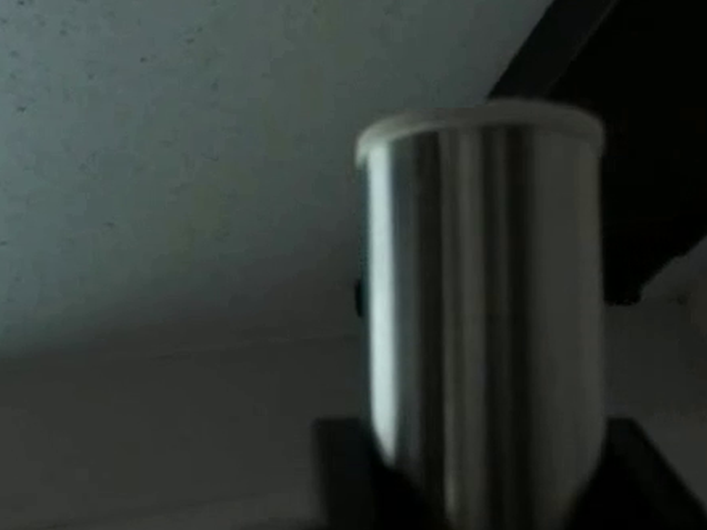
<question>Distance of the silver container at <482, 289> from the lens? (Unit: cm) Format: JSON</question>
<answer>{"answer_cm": 14.2}</answer>
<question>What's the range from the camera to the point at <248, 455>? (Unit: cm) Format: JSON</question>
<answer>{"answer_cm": 75.4}</answer>
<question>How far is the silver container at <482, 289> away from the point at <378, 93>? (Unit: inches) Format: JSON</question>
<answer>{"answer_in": 18.4}</answer>
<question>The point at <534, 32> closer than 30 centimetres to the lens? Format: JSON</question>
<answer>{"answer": false}</answer>
